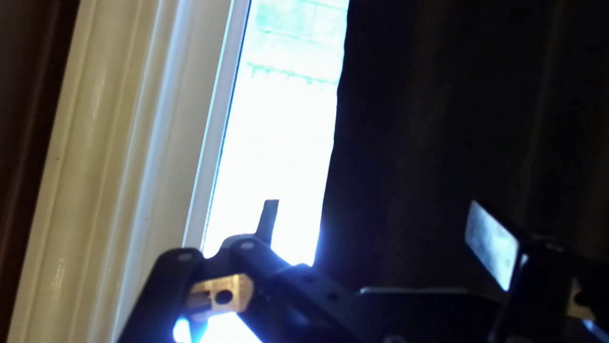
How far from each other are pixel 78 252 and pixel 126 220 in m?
0.046

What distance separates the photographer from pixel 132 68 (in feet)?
0.967

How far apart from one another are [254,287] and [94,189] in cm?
25.0

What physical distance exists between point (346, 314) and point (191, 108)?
29.6 centimetres

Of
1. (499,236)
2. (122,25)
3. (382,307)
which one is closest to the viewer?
(382,307)

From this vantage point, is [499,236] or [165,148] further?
[165,148]

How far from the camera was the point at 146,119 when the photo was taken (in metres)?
0.302

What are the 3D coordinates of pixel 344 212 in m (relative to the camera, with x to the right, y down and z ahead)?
(0.035, 0.036, 0.319)

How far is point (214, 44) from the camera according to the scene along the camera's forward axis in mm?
338

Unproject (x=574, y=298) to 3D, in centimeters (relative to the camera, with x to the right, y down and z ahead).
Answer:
(8.6, 4.1, 11.3)

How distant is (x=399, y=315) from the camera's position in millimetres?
80

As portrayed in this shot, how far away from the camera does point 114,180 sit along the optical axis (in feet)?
0.964

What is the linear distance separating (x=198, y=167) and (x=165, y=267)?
24.4 centimetres

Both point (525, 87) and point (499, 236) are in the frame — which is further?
point (525, 87)

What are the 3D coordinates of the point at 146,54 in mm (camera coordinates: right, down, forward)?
(-137, -101, 298)

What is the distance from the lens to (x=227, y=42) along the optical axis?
1.141ft

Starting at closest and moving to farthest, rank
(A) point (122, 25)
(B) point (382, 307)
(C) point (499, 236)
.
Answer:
1. (B) point (382, 307)
2. (C) point (499, 236)
3. (A) point (122, 25)

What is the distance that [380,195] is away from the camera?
1.053 feet

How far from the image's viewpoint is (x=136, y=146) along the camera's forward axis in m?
0.299

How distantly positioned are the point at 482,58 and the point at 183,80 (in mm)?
280

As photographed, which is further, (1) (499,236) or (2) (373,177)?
(2) (373,177)

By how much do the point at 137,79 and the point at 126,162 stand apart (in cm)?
7.0

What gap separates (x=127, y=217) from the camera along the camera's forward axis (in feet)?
0.985
